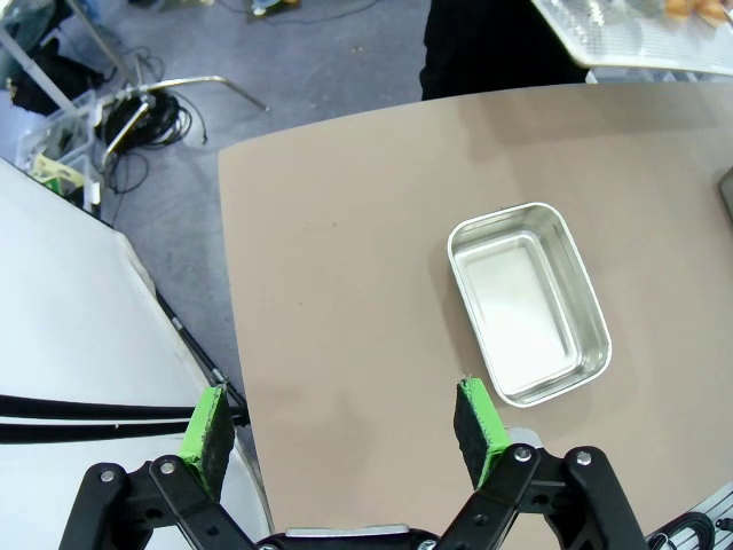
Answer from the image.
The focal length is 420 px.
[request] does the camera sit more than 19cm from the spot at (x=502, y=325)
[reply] yep
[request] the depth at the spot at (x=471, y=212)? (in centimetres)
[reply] 44.6cm
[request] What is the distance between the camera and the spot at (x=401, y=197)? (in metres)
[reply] 0.458m
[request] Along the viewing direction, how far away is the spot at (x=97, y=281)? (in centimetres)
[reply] 111.3cm
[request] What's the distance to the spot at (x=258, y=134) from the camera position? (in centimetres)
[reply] 157.7cm
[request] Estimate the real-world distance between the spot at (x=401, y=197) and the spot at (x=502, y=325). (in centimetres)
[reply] 17.9cm
